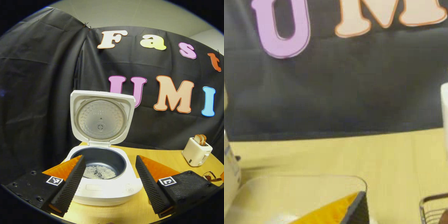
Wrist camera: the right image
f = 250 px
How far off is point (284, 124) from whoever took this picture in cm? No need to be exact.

90 cm.

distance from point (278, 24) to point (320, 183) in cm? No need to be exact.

61 cm.

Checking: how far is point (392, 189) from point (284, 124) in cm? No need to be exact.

55 cm.

